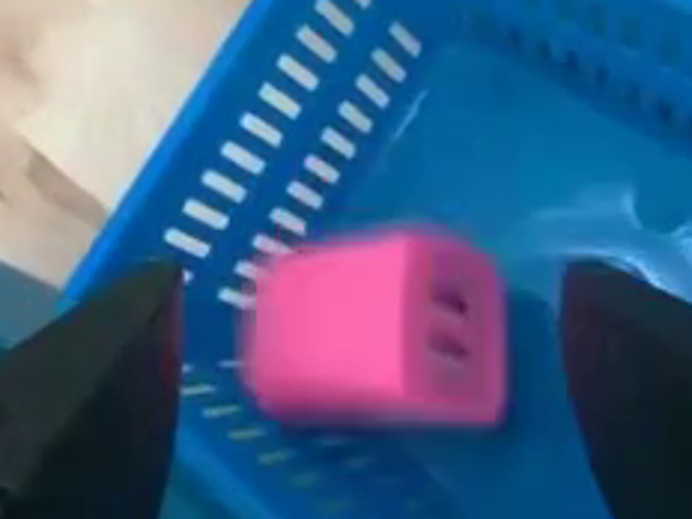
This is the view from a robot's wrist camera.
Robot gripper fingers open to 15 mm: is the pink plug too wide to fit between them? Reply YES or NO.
YES

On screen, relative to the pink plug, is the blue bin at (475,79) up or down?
up

